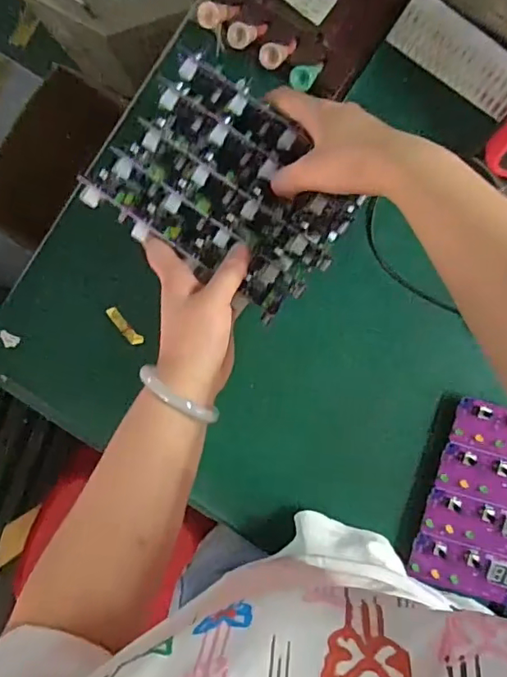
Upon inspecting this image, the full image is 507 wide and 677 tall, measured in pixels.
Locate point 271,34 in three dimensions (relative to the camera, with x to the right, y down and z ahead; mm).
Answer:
(16, -279, 494)

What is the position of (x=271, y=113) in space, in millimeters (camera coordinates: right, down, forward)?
(14, -176, 422)

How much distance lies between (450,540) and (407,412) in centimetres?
13.0

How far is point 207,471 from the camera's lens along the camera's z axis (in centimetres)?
58.7

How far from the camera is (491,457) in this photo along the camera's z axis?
0.52 metres

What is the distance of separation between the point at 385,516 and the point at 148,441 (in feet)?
0.98

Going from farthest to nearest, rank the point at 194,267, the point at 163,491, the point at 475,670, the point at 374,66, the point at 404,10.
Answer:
the point at 374,66 > the point at 404,10 > the point at 194,267 > the point at 163,491 > the point at 475,670

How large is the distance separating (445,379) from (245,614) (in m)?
0.34

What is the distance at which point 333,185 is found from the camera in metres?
0.39

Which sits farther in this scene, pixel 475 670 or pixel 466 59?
pixel 466 59

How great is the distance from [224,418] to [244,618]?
0.32m

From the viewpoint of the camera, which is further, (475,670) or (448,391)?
(448,391)

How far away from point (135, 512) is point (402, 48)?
18.59 inches

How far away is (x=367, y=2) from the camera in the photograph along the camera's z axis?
499 mm

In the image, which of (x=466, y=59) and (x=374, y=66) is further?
(x=374, y=66)

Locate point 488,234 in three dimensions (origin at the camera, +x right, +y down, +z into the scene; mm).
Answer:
(129, -57, 295)

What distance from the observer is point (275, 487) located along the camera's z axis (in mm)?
588

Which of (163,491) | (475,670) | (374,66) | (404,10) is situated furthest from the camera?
(374,66)

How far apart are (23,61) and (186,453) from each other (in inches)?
52.72

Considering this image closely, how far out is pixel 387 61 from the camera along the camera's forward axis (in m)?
0.56

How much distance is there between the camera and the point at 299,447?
591 millimetres

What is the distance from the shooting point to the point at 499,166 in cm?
49.5

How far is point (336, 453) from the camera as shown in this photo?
1.910 feet
